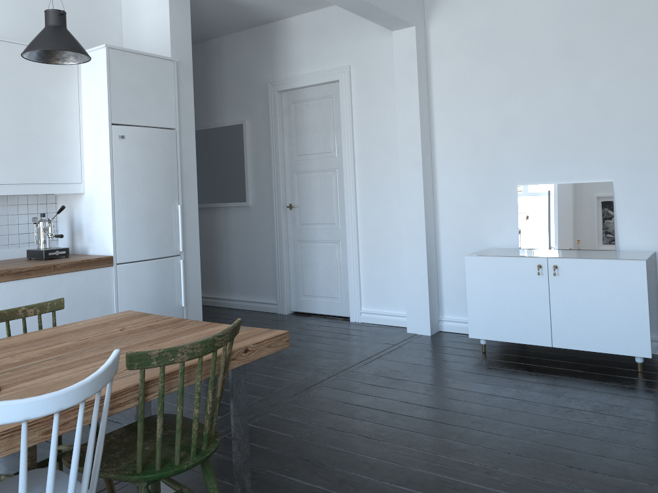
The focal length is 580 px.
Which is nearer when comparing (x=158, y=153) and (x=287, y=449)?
(x=287, y=449)

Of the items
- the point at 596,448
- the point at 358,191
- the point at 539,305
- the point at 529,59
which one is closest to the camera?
the point at 596,448

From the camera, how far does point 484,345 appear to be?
443 centimetres

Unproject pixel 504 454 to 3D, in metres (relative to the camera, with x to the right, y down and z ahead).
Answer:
(0.81, 0.95, 2.80)

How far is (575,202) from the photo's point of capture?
4.37 metres

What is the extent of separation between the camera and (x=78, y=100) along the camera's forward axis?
4124 millimetres

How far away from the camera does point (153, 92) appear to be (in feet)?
14.0

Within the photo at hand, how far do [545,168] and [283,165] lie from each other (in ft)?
8.84

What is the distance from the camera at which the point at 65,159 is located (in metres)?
4.07

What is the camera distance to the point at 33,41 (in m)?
3.22

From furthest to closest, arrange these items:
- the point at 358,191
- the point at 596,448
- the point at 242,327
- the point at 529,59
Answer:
the point at 358,191 → the point at 529,59 → the point at 596,448 → the point at 242,327

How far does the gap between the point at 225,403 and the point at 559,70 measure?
341 cm

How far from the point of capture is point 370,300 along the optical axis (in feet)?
18.2

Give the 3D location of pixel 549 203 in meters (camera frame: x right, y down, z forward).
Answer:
(1.72, -0.34, 4.48)

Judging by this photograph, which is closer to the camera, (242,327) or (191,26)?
(242,327)

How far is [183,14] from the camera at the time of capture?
457 cm

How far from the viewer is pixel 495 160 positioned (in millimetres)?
4697

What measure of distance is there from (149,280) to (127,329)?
1882 millimetres

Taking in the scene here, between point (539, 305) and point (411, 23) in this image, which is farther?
point (411, 23)

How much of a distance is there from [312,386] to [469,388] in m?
0.99

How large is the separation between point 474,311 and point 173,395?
7.21 feet

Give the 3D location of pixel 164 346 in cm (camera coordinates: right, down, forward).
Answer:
(-60, 36, 216)

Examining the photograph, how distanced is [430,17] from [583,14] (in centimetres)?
127
